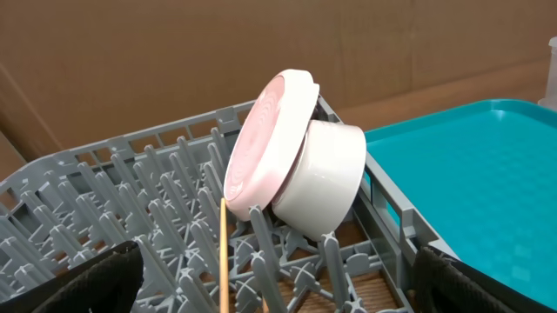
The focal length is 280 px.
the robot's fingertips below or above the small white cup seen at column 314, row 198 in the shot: below
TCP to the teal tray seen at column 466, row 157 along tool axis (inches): 10.5
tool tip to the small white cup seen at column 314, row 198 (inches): 5.4
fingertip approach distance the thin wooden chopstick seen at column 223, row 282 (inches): 3.8
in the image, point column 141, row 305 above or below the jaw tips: below
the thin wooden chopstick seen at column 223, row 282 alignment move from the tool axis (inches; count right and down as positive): [-1.8, +5.1]
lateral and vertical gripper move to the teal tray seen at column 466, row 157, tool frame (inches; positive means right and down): [+9.9, +3.7]
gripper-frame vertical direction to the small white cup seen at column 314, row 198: down
